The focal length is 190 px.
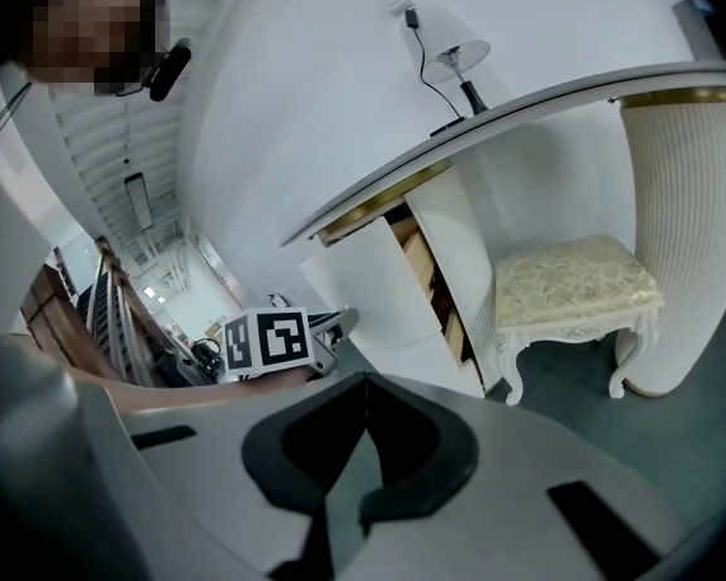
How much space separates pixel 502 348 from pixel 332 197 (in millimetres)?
967

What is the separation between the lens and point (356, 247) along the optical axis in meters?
0.270

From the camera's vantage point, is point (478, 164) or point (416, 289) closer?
point (416, 289)

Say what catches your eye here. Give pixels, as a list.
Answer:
- lamp [457, 57]
- cream cushion [577, 290]

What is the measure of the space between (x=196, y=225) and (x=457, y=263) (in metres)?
3.374

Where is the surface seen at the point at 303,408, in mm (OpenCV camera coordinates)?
(-23, 45, 67)

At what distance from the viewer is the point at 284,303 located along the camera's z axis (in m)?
1.925

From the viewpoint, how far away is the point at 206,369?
2490 millimetres

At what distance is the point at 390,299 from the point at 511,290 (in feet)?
0.953

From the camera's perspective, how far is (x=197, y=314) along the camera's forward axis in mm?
4678

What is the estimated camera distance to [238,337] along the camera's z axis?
0.596 ft

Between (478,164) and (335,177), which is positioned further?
(335,177)

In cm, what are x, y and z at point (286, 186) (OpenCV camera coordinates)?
(-46.6, -62.4, 103.2)

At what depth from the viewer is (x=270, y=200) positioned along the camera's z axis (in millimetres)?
1177

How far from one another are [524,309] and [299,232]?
44.9cm

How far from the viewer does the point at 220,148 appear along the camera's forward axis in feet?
3.553

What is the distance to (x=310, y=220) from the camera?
281mm

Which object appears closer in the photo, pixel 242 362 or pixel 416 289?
pixel 242 362
